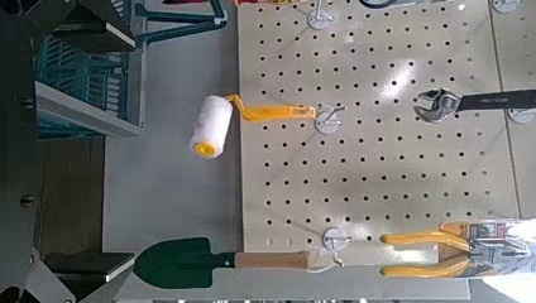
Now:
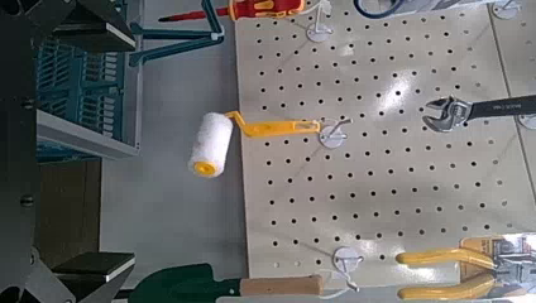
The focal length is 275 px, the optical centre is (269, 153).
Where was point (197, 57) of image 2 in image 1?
[200, 40]
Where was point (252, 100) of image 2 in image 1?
[252, 84]
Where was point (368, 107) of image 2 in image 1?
[364, 96]
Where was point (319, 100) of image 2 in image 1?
[317, 87]
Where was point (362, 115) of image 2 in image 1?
[357, 103]
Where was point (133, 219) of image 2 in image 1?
[135, 195]
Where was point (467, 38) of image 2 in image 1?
[465, 31]
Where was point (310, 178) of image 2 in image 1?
[305, 162]
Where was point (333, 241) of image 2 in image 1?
[324, 222]
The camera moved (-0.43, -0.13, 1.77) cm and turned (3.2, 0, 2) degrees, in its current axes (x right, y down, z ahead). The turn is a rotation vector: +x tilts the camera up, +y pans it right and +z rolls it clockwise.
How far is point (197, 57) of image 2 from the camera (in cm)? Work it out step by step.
Match in image 1: (200, 40)
Lens distortion: small
Corrected for the turn = (200, 40) rotated by (-3.2, 0, -2) degrees = (198, 60)
Disparity in y = 60 - 57 = 3 px, too small to triangulate
Depth ≈ 49.3 cm
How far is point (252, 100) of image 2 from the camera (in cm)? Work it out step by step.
Match in image 1: (252, 84)
Lens distortion: small
Corrected for the turn = (252, 84) rotated by (-3.2, 0, -2) degrees = (250, 101)
Disparity in x = 250 - 252 = -2 px, too small to triangulate
Depth ≈ 43.0 cm
